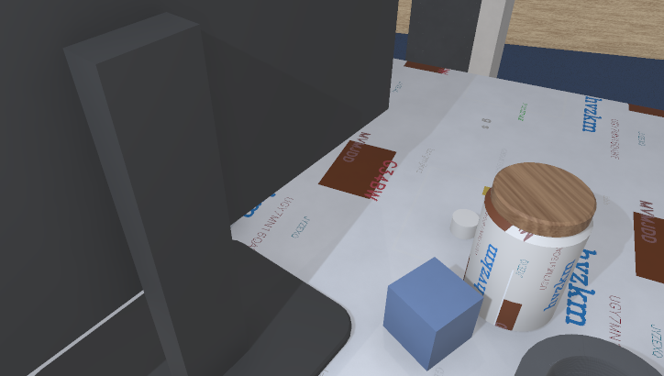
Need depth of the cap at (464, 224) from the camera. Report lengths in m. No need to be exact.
0.52 m
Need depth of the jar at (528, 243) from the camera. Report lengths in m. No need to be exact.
0.37 m
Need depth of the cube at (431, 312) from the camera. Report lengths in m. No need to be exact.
0.39 m
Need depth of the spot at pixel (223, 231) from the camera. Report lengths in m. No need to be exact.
0.32 m
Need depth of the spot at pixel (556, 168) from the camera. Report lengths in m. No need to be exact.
0.41 m
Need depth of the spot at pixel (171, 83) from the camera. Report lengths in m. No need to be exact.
0.24 m
